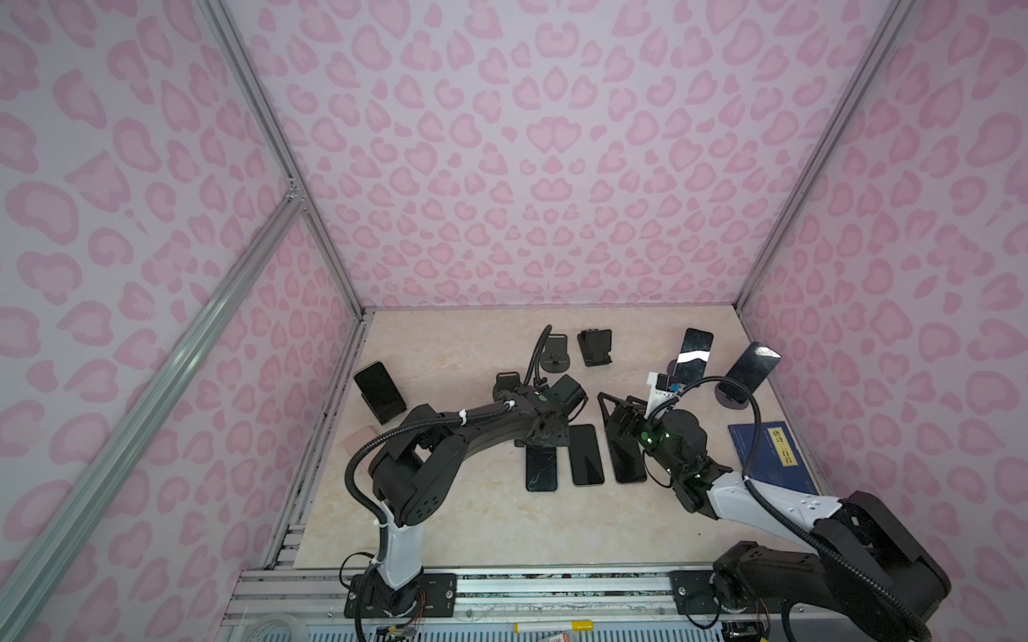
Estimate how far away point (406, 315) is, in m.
1.212
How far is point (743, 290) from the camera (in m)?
1.220
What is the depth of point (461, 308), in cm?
125.0
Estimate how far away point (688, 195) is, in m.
0.998
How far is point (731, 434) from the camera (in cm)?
96.1
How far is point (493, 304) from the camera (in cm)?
125.1
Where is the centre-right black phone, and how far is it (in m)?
(585, 452), 0.929 m
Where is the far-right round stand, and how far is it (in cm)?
(726, 400), 102.6 cm
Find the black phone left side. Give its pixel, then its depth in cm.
(378, 392), 92.3 cm
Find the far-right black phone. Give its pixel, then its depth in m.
(753, 367), 0.942 m
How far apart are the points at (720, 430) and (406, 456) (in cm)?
77.2
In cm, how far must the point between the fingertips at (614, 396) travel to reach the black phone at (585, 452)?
16.6
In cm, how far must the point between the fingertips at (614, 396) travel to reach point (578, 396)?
13.1
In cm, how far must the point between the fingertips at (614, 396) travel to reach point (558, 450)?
18.6
